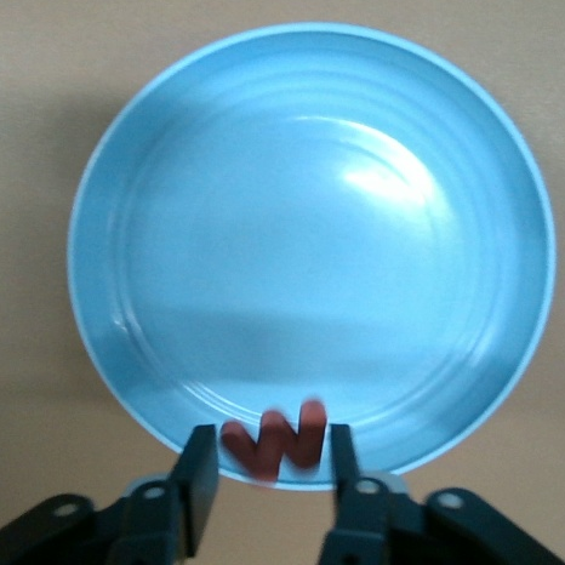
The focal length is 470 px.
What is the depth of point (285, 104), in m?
0.189
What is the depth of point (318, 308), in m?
0.215
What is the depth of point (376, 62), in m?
0.175
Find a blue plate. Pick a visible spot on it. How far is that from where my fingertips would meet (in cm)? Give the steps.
Where the fingertips would meet: pixel (272, 446), depth ≈ 16.4 cm
Blue plate: pixel (313, 213), depth ≈ 20.4 cm
Forward = object depth - fingertip depth = 20.4 - 16.4 = 4.0 cm
Right of the fingertips ≈ 1.5 cm
Down from the fingertips ≈ -8.7 cm
Total distance = √(forward² + right² + down²) = √(4.0² + 1.5² + (-8.7)²) = 9.7 cm
